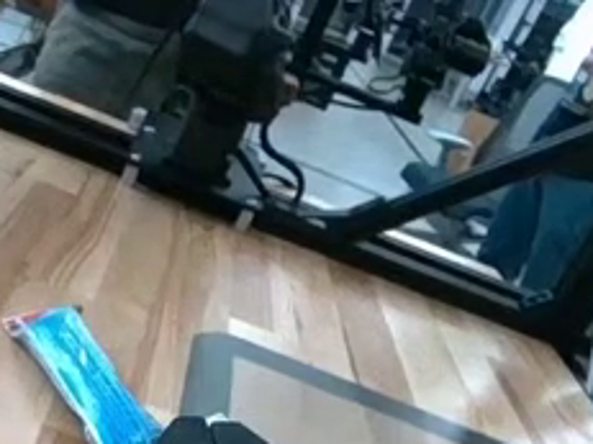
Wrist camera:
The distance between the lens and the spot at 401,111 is 195.0 cm.
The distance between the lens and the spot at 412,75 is 196.9 cm.
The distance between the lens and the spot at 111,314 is 49.0 cm.
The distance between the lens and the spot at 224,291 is 59.9 cm.
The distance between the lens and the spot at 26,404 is 37.0 cm.
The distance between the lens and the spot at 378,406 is 53.3 cm.
